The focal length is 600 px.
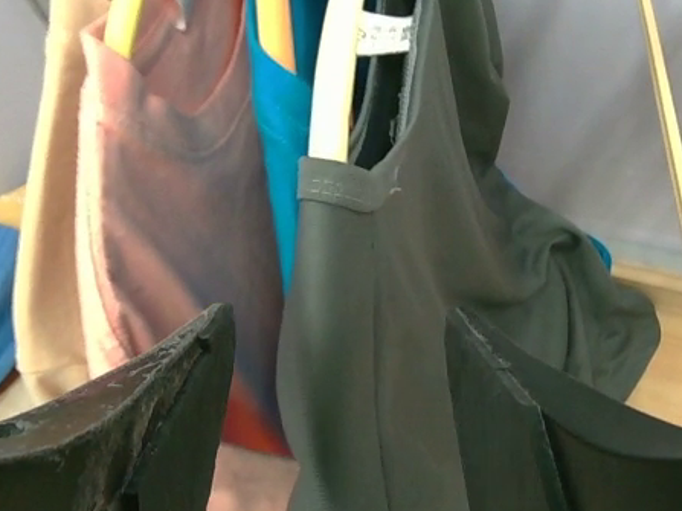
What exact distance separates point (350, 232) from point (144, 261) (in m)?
0.095

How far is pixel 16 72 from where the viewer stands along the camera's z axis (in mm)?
725

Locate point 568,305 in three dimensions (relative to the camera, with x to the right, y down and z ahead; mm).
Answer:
(221, 49, 578)

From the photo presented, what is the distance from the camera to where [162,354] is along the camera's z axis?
10.9 centimetres

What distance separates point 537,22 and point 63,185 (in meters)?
0.455

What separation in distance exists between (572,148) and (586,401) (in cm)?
59.6

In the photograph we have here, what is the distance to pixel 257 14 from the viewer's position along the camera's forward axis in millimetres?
229

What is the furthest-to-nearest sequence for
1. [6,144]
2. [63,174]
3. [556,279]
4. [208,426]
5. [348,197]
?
[6,144] → [556,279] → [63,174] → [348,197] → [208,426]

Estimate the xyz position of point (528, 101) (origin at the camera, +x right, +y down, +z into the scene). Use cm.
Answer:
(19.3, -15.8, 60.3)

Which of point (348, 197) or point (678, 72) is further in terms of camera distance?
point (678, 72)

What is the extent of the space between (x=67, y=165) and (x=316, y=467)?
15.3 cm

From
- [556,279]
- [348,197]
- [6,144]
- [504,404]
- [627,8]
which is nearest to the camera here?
[504,404]

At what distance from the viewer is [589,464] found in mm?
62

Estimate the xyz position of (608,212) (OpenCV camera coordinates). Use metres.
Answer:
(0.305, -0.049, 0.673)

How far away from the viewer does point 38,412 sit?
0.085 meters

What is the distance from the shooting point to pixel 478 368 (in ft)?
0.358

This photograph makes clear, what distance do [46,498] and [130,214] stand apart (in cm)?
17.8

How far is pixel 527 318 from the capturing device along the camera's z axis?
0.551 meters

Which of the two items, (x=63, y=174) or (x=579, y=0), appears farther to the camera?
(x=579, y=0)

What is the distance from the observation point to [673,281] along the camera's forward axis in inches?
22.74

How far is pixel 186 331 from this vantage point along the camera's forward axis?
123 mm

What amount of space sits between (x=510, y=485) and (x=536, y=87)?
563 mm
